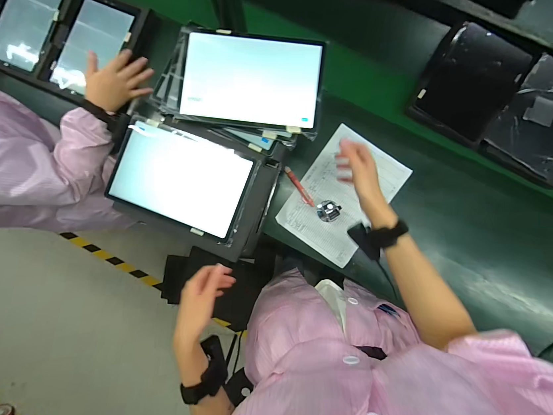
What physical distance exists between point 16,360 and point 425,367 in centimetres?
228.7

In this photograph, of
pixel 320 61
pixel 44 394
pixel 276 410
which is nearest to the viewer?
pixel 276 410

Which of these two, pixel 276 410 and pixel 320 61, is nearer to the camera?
pixel 276 410

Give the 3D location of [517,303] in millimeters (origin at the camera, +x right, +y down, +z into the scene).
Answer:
(568, 226, 565)

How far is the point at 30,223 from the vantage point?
659 mm

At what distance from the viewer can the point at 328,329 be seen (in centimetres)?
38.2

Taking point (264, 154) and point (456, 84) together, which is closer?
point (264, 154)

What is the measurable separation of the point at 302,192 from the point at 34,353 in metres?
2.088

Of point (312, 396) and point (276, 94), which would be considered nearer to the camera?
point (312, 396)

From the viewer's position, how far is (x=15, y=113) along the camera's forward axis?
57.7 cm

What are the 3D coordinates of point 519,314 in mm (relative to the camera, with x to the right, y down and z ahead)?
(567, 249, 558)

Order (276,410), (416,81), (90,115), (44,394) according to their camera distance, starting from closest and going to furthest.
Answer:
(276,410) → (90,115) → (416,81) → (44,394)

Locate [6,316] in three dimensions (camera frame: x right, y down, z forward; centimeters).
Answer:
(-164.8, 66.6, 146.2)

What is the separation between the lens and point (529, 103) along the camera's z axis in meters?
0.590

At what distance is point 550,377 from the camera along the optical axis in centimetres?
24.1

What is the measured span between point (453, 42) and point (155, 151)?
765 mm

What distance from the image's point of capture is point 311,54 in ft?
1.418

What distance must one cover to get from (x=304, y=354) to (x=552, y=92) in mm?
854

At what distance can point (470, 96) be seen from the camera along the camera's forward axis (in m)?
0.574

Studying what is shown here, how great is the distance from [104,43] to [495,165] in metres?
1.473

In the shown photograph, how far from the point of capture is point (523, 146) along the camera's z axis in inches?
22.79

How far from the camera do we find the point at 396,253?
1.216 ft
